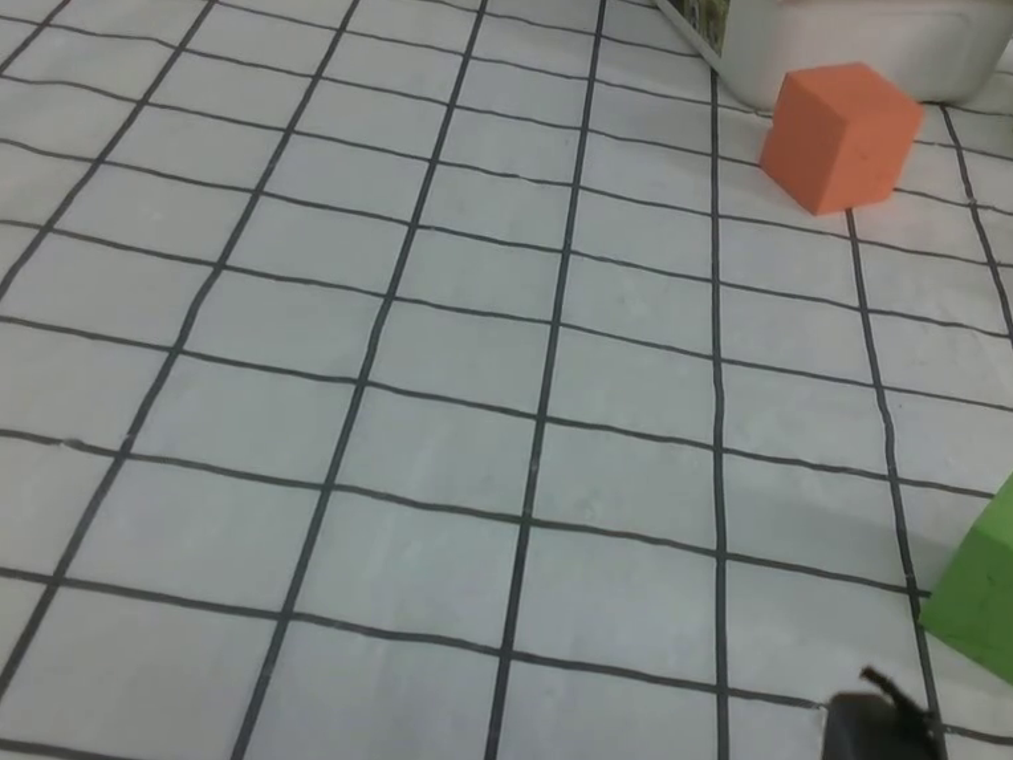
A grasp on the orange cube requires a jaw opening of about 4.7cm.
